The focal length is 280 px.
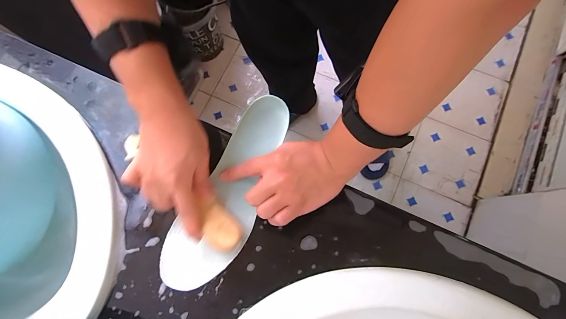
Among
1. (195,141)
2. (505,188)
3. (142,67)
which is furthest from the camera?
(505,188)

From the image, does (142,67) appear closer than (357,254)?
Yes

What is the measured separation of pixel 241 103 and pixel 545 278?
113.0 cm

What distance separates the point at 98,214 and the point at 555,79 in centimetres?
163.9

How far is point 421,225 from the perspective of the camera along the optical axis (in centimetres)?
35.7

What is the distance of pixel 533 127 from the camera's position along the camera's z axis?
1.134 m

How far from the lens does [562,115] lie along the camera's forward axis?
1.065m

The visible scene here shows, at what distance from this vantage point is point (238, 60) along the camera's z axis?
128.5cm

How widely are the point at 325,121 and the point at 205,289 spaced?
0.964 m

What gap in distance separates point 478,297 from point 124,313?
0.430 m

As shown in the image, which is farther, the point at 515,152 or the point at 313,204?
the point at 515,152

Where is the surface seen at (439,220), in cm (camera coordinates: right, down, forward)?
(61.5, 24.0, 109.0)

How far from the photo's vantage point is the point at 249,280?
0.345m

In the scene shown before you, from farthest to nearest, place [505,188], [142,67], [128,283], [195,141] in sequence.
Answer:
1. [505,188]
2. [128,283]
3. [195,141]
4. [142,67]

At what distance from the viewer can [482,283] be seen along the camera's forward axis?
13.30 inches

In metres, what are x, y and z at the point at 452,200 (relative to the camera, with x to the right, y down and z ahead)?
(0.687, 0.165, 1.124)

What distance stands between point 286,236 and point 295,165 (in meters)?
0.097

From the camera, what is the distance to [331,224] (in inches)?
14.26

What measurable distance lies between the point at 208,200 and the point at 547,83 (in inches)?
58.27

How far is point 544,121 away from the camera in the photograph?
111.6 centimetres

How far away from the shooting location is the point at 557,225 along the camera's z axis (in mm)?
766

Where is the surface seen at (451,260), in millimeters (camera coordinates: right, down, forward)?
(211, 126, 346)

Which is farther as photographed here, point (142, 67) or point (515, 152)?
point (515, 152)
